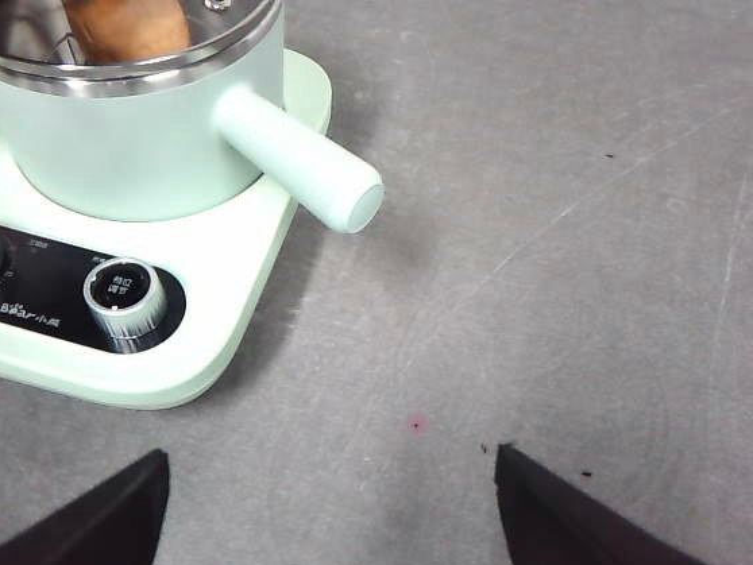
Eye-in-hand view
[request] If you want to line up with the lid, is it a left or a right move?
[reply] left
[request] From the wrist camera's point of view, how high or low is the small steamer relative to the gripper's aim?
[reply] up by 1.8 inches
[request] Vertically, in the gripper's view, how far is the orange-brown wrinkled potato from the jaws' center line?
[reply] up by 3.9 inches
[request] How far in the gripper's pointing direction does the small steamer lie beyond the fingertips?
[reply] 7.2 inches
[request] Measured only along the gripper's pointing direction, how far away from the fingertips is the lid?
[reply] 6.5 inches
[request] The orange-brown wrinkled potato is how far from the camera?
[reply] 11.4 inches
